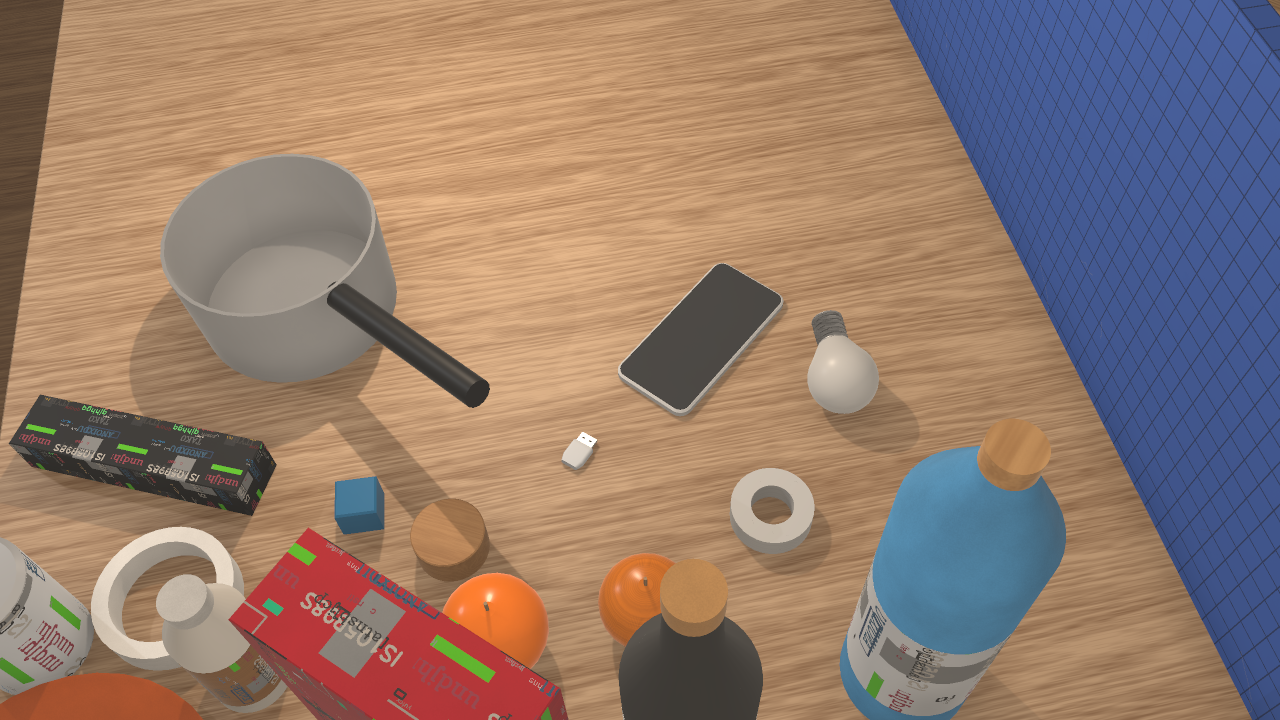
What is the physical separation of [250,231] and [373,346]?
163mm

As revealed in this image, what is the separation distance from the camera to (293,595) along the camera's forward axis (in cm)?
58.9

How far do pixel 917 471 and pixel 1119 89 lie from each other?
0.360 meters

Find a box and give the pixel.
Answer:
(145, 454)

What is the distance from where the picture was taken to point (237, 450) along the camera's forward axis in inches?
33.18

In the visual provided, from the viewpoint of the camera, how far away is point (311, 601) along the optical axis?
587 millimetres

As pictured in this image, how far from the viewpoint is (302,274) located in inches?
38.63

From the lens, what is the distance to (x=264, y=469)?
33.81 inches

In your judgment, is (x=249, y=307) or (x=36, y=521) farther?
(x=249, y=307)

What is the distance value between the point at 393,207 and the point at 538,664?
1.502 feet

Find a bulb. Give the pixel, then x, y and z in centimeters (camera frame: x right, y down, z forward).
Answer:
(840,367), at (15.3, 0.6, 85.3)

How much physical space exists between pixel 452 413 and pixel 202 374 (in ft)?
0.710

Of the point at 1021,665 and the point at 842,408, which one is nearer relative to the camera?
the point at 1021,665

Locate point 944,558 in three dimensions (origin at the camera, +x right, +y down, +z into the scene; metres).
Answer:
(0.152, 0.099, 0.557)

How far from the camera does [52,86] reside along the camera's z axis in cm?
113.2

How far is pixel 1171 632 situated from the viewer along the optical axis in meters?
0.785

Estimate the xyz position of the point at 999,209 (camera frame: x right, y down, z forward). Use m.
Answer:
(0.322, -0.135, 1.000)

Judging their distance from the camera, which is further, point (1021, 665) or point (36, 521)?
point (36, 521)

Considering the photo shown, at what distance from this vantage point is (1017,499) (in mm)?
528
